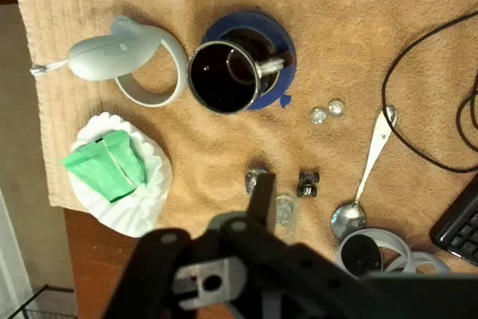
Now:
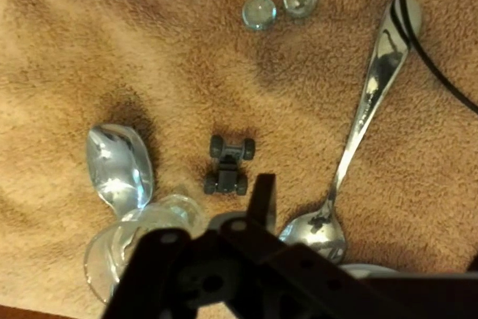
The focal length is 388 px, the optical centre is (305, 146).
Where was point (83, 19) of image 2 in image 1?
[239, 121]
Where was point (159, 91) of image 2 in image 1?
[274, 152]
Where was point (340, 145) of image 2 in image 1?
[360, 173]
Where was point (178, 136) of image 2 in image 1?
[284, 172]
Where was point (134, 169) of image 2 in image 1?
hidden
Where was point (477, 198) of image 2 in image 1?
[432, 197]
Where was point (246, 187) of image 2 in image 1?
[316, 193]
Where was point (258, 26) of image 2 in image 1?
[318, 121]
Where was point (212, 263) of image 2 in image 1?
on the gripper
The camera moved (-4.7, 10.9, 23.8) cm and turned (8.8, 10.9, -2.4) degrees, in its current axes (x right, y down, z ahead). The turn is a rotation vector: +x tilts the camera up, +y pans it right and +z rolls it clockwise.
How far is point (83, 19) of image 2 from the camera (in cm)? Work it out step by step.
Match in image 1: (239, 121)
Lens distortion: small
Without the rotation = (239, 121) rotated by (-8.8, -10.9, 2.4) degrees = (159, 177)
Shift in y = 177 - 19 = 158 px
Pixels from centre = 177 - 146 = 31 px
Depth = (focal length · move down - pixels from centre · move ahead) / shift = (388 · 10.9 - 31 · 23.8) / 158 = (4229.2 - 737.8) / 158 = 3491.4 / 158 = 22.1 cm
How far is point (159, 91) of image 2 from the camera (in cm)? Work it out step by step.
Match in image 1: (274, 152)
Lens distortion: small
Without the rotation = (274, 152) rotated by (-8.8, -10.9, 2.4) degrees = (195, 211)
Shift in y = 211 - 91 = 120 px
Pixels from centre = 211 - 146 = 65 px
Depth = (focal length · move down - pixels from centre · move ahead) / shift = (388 · 10.9 - 65 · 23.8) / 120 = (4229.2 - 1547) / 120 = 2682.2 / 120 = 22.4 cm
